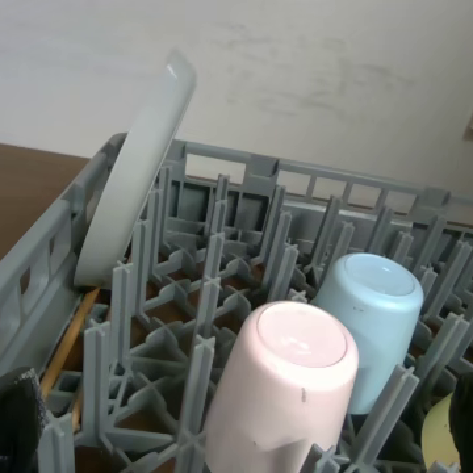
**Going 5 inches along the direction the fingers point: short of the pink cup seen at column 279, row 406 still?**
No

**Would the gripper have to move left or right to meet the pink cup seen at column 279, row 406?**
right

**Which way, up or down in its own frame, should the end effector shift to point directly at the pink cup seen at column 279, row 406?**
Down

